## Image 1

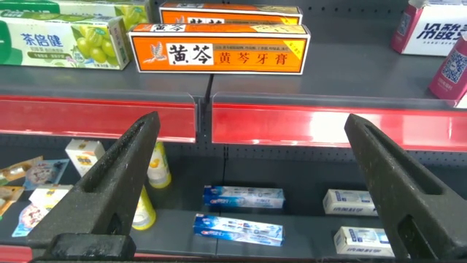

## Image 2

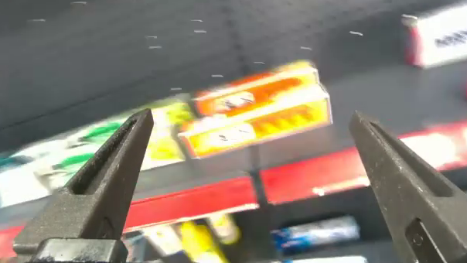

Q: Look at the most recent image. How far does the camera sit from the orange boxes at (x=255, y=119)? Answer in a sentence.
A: The camera is 331 millimetres from the orange boxes at (x=255, y=119).
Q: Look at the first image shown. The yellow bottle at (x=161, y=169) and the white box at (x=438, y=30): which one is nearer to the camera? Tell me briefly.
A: The white box, it seems.
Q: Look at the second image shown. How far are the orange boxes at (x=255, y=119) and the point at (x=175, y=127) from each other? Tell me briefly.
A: Around 146 millimetres, point to point.
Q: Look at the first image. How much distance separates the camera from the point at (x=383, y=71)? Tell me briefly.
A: 289 millimetres.
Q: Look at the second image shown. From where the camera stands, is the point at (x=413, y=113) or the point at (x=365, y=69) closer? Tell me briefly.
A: Going with the point at (x=413, y=113).
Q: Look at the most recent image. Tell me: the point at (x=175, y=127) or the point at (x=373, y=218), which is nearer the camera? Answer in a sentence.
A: The point at (x=175, y=127) is nearer the lens.
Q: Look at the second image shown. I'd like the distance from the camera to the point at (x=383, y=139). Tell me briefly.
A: About 104 millimetres.
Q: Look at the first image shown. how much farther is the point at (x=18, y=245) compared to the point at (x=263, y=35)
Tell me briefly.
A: Looks like 283 millimetres.
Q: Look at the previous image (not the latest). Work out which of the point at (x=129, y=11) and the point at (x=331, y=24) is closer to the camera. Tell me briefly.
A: Closer: the point at (x=129, y=11)
